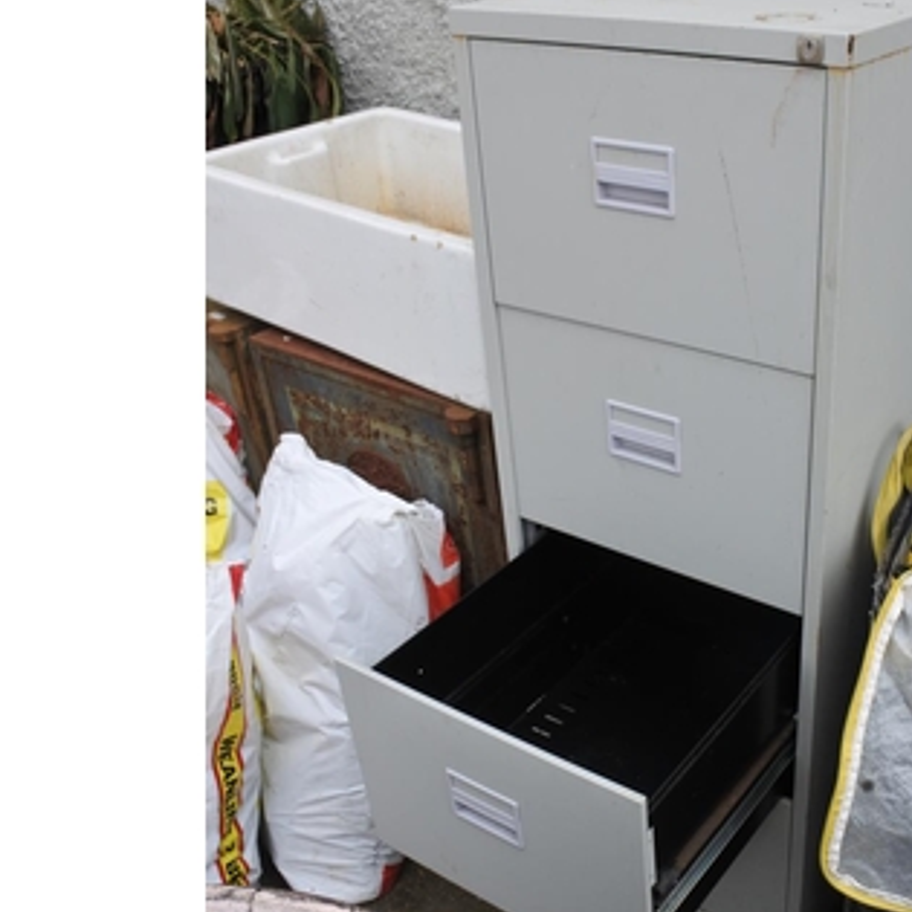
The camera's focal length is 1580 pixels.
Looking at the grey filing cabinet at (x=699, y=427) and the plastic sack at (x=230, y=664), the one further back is the plastic sack.
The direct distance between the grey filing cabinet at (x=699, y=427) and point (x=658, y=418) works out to 0.05 m.
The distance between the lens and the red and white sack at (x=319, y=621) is 2.14 m.
